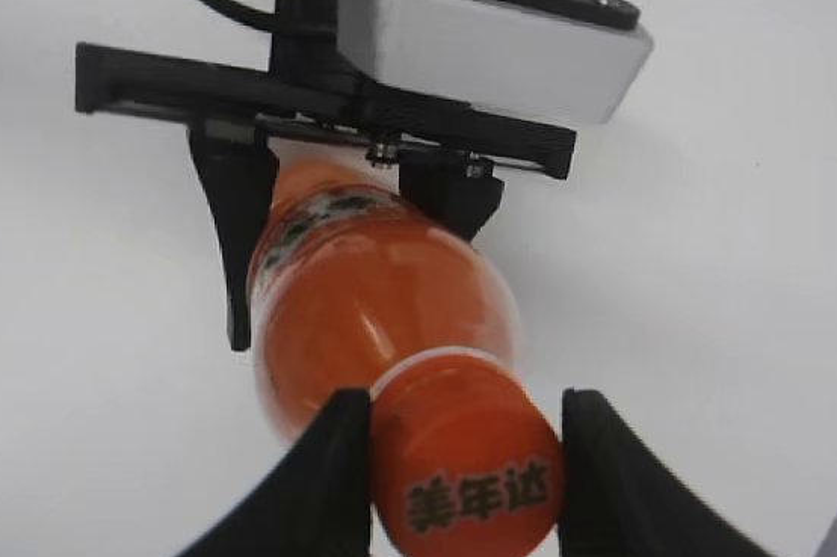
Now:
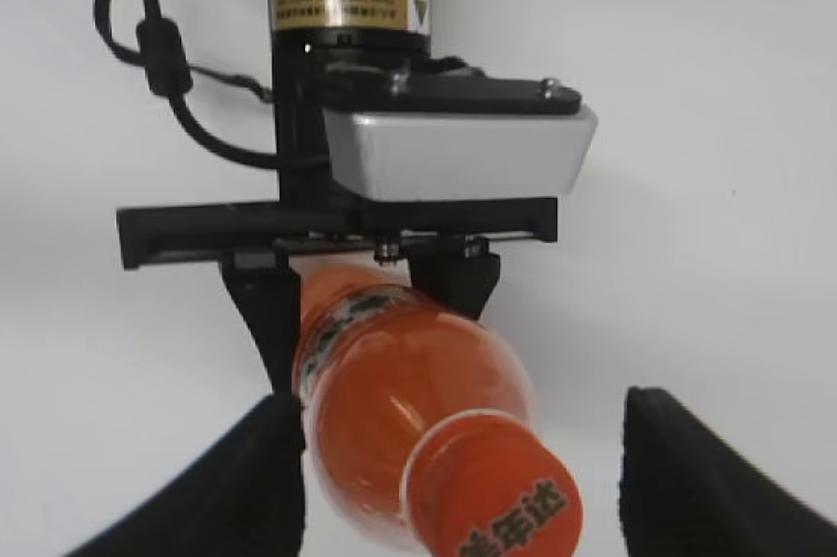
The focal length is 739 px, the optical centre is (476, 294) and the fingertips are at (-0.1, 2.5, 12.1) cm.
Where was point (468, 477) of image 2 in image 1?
[438, 423]
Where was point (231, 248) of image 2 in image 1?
[205, 112]
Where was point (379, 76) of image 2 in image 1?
out of view
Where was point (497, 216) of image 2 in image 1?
[509, 138]
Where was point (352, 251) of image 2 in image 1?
[342, 144]
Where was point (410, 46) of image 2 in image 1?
out of view
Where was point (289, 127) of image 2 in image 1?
out of view
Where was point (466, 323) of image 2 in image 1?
[459, 245]
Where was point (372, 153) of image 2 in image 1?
[390, 24]
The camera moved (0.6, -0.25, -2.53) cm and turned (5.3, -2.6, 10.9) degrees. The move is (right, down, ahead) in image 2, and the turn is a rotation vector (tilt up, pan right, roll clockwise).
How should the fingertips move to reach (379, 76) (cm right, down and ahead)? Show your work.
In image 1: out of view, so can't triangulate
Depth by eye ≈ 19.1 cm
Right of the camera = (x - centre x) * depth / focal length = (379 - 476) * 19.1 / 739 = -2.5 cm
Down from the camera = (y - centre y) * depth / focal length = (76 - 294) * 19.1 / 739 = -5.6 cm
Offset = (right, down, depth) - fingertips = (-2.5, -5.6, 19.1) - (-0.1, 2.5, 12.1) = (-2.4, -8.1, 7.0) cm
If I closed now, would that point be between the fingertips? no
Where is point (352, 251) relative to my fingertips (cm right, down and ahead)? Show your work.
In image 1: (342, 144)
Lens distortion: small
Without the rotation = (342, 144) rotated by (-5.3, 2.6, -10.9) degrees = (359, 239)
Shift in y = 239 - 251 = -12 px
Pixels from centre = 239 - 294 = -55 px
Depth = (focal length * move down - pixels from centre * move ahead) / shift = (739 * (-0.25) - (-55) * (-2.53)) / (-12) = (-184.75 - 139.15) / (-12) = -323.9 / (-12) = 27.0 cm
Right of the camera = (x - centre x) * depth / focal length = (352 - 476) * 27.0 / 739 = -4.5 cm
Down from the camera = (y - centre y) * depth / focal length = (251 - 294) * 27.0 / 739 = -1.6 cm
Offset = (right, down, depth) - fingertips = (-4.5, -1.6, 27.0) - (-0.1, 2.5, 12.1) = (-4.4, -4.1, 14.9) cm
If I closed now, would that point be between the fingertips? no
